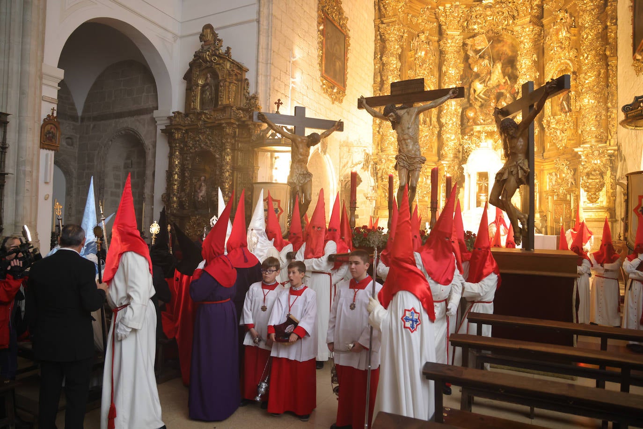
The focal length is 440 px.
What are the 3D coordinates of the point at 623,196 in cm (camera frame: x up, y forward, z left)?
(47, 1123, -764)

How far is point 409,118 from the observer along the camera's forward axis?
682 centimetres

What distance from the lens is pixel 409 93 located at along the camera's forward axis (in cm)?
695

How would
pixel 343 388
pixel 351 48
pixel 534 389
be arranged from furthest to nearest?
1. pixel 351 48
2. pixel 343 388
3. pixel 534 389

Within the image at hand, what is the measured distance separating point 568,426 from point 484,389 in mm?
1822

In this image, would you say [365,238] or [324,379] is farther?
[365,238]

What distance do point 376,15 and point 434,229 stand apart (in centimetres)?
1513

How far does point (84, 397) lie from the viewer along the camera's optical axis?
11.3 feet

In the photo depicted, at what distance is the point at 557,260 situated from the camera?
5484 mm

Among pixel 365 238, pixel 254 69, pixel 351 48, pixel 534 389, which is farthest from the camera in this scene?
pixel 351 48

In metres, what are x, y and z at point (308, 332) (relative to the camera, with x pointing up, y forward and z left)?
(-1.09, 4.10, 0.12)

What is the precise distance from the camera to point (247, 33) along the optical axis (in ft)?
35.6

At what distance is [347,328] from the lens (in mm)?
3879

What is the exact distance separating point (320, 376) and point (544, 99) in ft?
14.8

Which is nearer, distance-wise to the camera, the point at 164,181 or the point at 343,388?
the point at 343,388

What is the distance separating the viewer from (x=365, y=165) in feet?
51.6

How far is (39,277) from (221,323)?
154 cm

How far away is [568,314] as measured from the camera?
542cm

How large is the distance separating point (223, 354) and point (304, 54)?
1013 centimetres

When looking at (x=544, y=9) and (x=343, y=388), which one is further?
(x=544, y=9)

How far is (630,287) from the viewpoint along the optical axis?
704cm

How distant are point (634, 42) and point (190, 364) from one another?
12272 mm

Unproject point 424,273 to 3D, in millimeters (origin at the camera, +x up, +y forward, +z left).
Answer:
(-519, 3926, -908)
